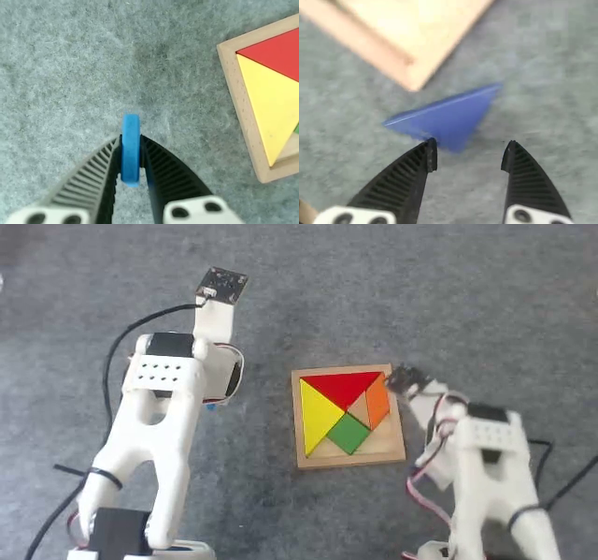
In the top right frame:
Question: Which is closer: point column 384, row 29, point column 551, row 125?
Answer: point column 384, row 29

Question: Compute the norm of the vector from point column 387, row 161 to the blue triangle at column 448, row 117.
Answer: 0.052 m

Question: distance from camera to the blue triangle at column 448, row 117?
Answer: 0.129 m

